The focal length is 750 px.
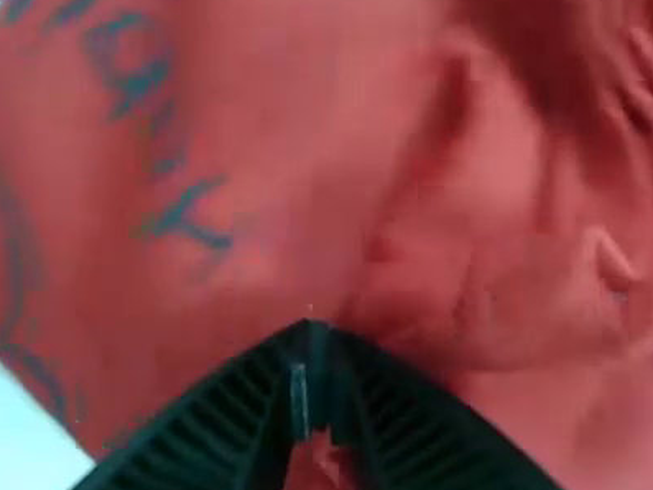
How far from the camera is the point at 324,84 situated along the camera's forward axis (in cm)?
12.7

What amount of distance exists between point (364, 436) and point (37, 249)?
0.237ft

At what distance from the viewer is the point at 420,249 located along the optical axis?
136mm

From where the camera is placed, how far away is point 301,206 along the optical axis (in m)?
0.133

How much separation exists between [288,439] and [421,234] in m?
0.043

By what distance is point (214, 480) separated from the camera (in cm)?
9.5

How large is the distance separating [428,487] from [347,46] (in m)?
0.072

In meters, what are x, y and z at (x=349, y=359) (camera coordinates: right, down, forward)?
(0.004, 0.019, 0.123)

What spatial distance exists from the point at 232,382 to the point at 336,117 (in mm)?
48

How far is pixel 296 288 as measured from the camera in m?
0.136

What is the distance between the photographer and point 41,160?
132 millimetres

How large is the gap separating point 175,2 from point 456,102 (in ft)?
0.164

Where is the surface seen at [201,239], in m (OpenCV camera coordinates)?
(-0.022, -0.001, 0.133)

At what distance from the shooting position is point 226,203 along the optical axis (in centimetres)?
13.1

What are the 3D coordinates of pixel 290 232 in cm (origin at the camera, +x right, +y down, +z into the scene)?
(-0.6, -0.2, 13.3)

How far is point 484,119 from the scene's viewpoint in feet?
0.424

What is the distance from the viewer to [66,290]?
14.1 cm

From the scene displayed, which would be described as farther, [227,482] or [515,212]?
[515,212]

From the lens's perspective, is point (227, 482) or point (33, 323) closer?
point (227, 482)

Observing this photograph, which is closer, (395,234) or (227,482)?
(227,482)
